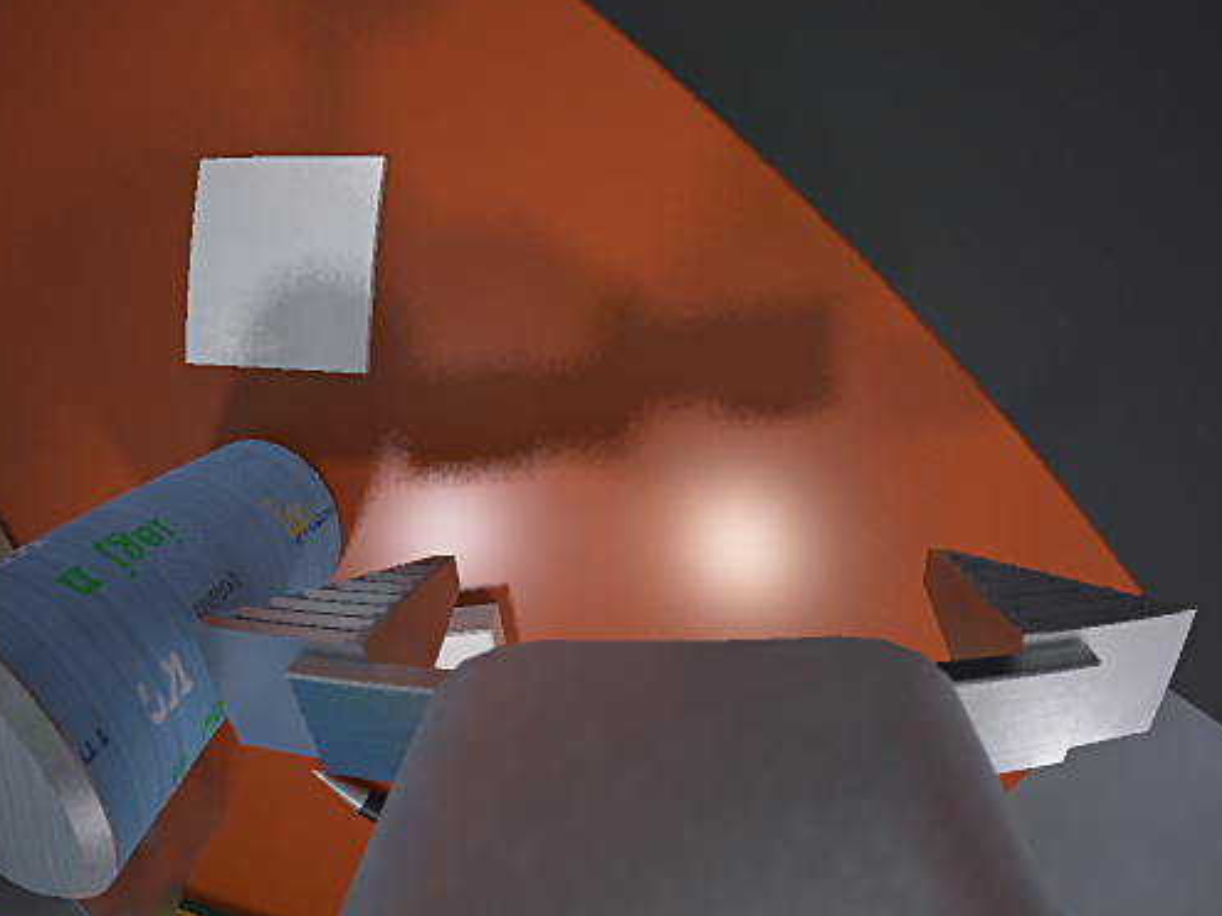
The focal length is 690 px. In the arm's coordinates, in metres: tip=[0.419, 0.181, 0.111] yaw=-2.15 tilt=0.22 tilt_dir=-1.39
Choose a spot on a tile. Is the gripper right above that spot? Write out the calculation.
Tile: pixel (285, 262)
Spot straight below the gripper: (659, 499)
Offset right in the picture ≈ -0.106 m
Offset up in the picture ≈ 0.073 m
Picture right, in the arm's axes = (cos(yaw), sin(yaw)) = (cos(-2.15), sin(-2.15)) = (-0.547, -0.837)
Picture up, in the arm's axes = (-sin(yaw), cos(yaw)) = (0.837, -0.547)
Move = offset right × picture right + offset up × picture up = -0.106 × (-0.547, -0.837) + 0.073 × (0.837, -0.547) = (0.119, 0.049) m
Target = tip + move = (0.419, 0.181) + (0.119, 0.049) = (0.538, 0.230) m
Length of the move = √(0.119² + 0.049²) = 0.129 m
Lined up (within 0.02 m)? 0.129 ≥ 0.02, so no
